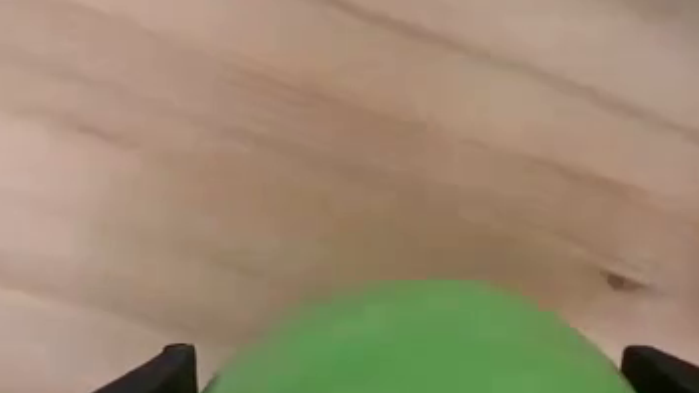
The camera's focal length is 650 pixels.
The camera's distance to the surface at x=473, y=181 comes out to thirteen centimetres.
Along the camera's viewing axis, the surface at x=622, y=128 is thirteen centimetres out.
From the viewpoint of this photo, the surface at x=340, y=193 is thirteen centimetres away.
